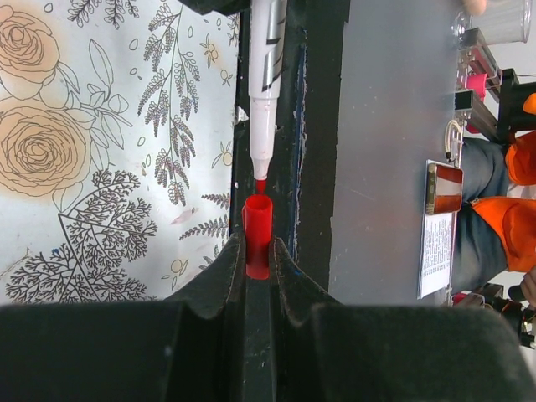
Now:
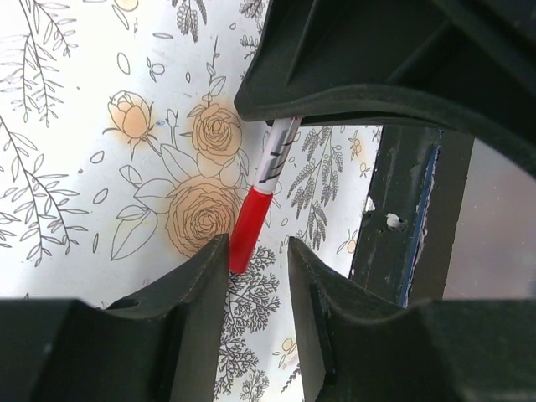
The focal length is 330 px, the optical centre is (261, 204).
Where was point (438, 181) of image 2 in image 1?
[311, 84]
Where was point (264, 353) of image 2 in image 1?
[151, 278]
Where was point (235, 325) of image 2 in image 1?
[108, 257]
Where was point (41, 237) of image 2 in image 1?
out of view
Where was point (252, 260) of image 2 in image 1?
[111, 187]
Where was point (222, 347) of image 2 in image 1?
[98, 282]
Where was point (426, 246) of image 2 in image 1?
[309, 150]
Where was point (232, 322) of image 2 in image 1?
[103, 255]
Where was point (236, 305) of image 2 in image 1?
[104, 236]
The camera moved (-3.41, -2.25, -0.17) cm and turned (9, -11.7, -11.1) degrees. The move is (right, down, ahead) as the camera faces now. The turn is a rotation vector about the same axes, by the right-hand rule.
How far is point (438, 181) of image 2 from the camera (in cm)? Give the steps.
Same point in image 1: (311, 84)
Lens distortion: small
Corrected for the turn = (311, 84) rotated by (-9, 11.7, 11.1) degrees = (397, 153)
Parallax in x = 397 - 438 = -41 px
Pixels from centre = 397 - 261 = 136 px
Depth = (focal length * move right - pixels from centre * move ahead) / parallax = (330 * (-3.41) - 136 * (-0.17)) / (-41) = (-1125.3 - (-23.12)) / (-41) = -1102.18 / (-41) = 26.9 cm
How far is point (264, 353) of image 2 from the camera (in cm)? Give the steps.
Same point in image 1: (151, 278)
Lens distortion: small
Corrected for the turn = (151, 278) rotated by (-9, 11.7, 11.1) degrees = (202, 313)
Parallax in x = 202 - 264 = -62 px
Pixels from centre = 202 - 261 = -59 px
Depth = (focal length * move right - pixels from centre * move ahead) / parallax = (330 * (-3.41) - (-59) * (-0.17)) / (-62) = (-1125.3 - 10.03) / (-62) = -1135.33 / (-62) = 18.3 cm
